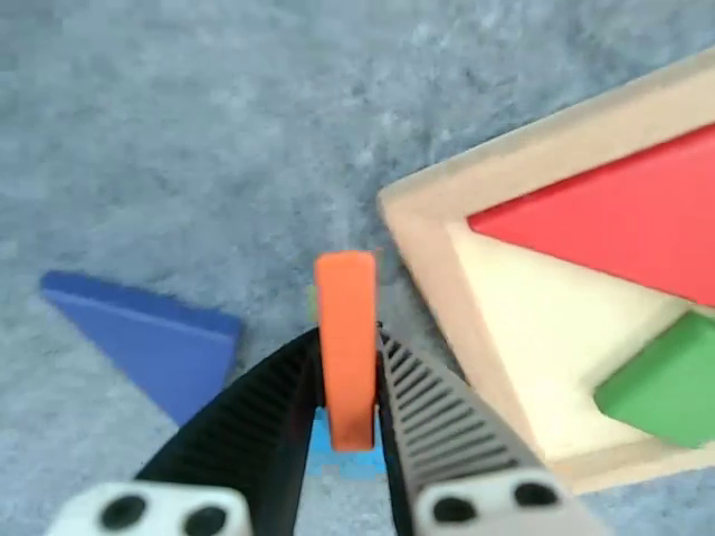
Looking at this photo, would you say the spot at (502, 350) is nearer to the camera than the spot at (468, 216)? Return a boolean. False
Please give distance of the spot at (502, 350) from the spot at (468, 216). 4.4 cm
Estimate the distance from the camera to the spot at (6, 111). 9.6 cm
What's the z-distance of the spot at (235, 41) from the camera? 8.9 cm
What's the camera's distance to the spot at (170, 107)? 9.6 cm
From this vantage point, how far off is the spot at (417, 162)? 10.3 cm
